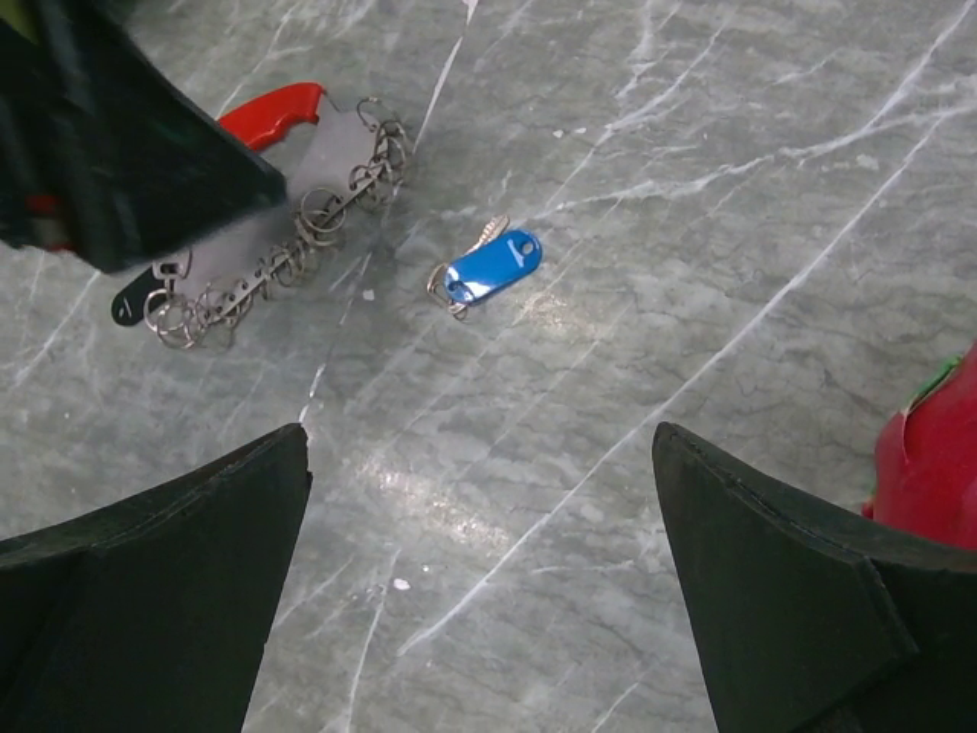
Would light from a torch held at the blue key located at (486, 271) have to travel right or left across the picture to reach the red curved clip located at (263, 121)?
Left

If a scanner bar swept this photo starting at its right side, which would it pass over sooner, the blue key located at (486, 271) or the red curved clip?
The blue key

